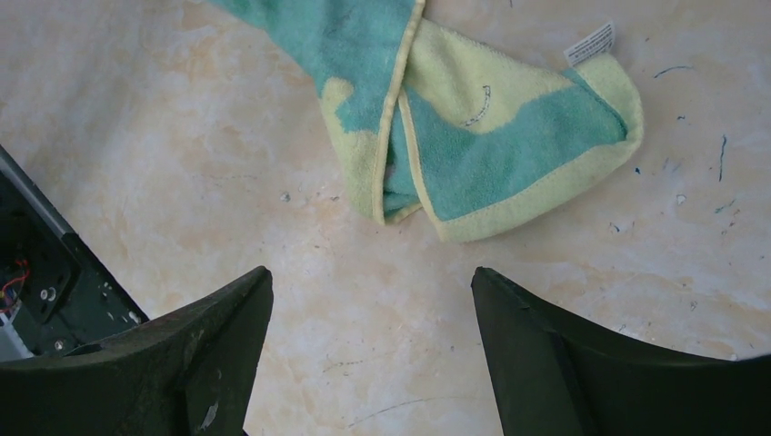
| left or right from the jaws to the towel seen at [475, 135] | right |
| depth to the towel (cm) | 23.7 |
